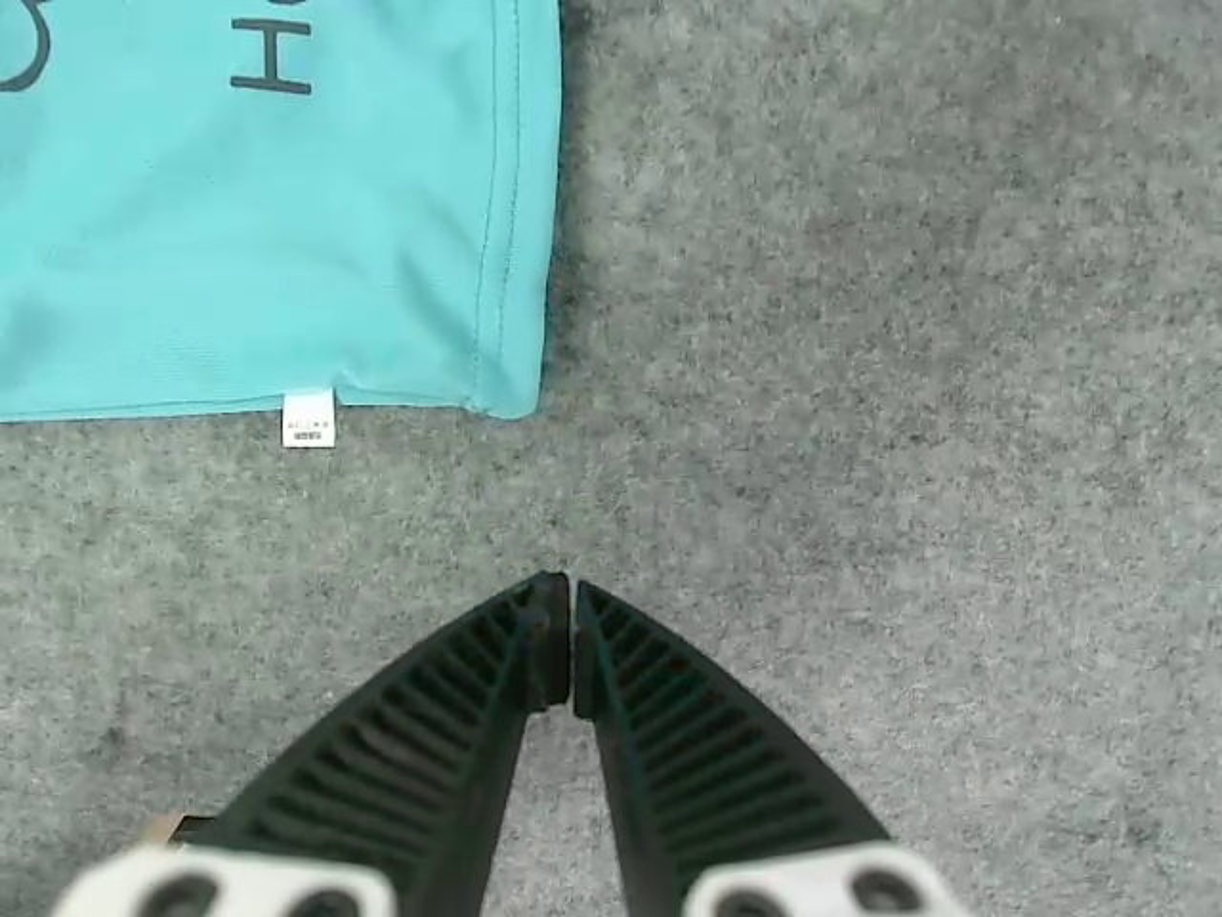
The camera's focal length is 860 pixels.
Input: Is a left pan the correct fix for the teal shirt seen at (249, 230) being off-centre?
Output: Yes.
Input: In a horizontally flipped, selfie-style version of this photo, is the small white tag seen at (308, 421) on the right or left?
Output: Right.
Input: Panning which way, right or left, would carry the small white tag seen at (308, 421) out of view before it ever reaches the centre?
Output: Right.
